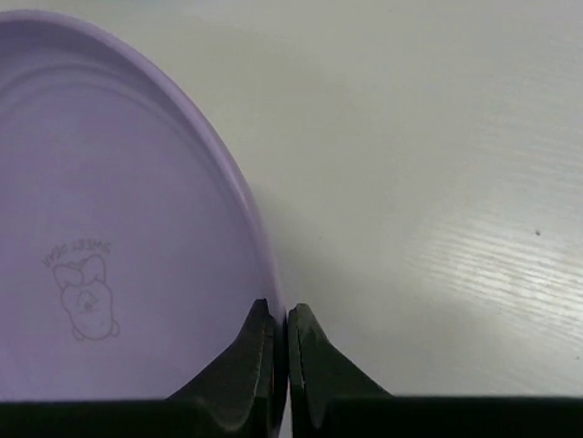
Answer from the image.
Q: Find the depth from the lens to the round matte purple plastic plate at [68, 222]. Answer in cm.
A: 18.2
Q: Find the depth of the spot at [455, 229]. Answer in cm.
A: 27.1
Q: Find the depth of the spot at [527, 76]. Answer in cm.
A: 27.2
